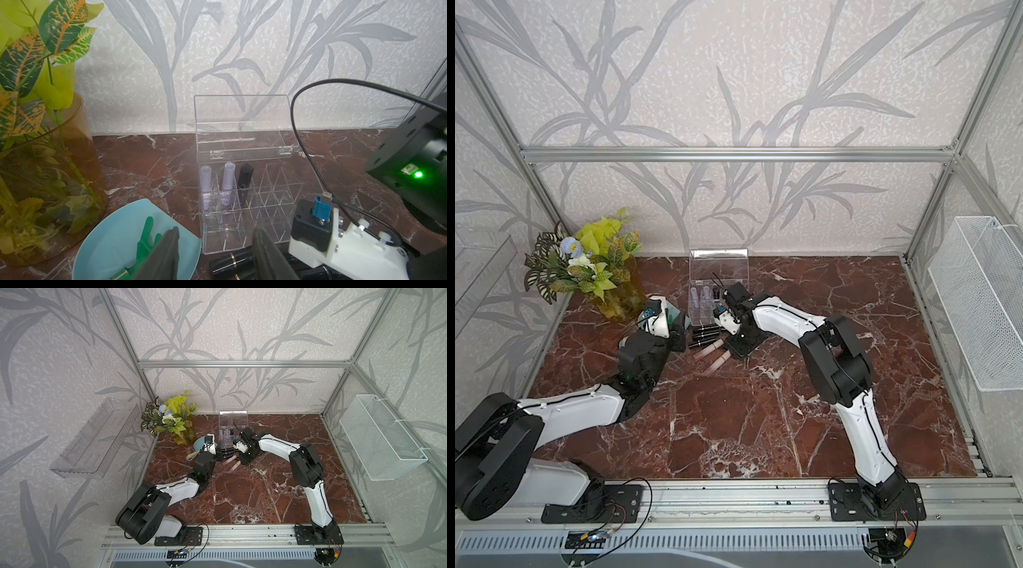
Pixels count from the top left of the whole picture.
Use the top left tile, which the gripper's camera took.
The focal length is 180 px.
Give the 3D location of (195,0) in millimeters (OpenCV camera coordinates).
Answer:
(-60, -274, 366)

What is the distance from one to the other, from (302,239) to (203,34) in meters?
0.41

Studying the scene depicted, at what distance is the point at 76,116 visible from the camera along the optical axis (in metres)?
0.20

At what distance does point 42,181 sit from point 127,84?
293 millimetres

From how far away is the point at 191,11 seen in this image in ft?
1.23

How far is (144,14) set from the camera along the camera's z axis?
0.36 metres

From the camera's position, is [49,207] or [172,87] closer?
[49,207]

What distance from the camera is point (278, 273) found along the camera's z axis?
0.214 ft

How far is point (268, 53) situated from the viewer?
0.46 metres

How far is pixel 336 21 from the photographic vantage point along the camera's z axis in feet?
1.47

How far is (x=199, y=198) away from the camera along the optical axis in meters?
0.32

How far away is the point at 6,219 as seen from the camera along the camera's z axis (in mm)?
191

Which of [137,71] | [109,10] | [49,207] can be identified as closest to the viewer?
[49,207]

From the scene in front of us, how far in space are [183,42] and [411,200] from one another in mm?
431

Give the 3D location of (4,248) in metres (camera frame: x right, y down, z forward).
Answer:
(-0.261, 0.121, 0.200)

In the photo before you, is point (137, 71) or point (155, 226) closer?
point (155, 226)

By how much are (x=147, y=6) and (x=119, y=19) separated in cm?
6.3

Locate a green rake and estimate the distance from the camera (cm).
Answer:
(145, 235), 25.2 cm
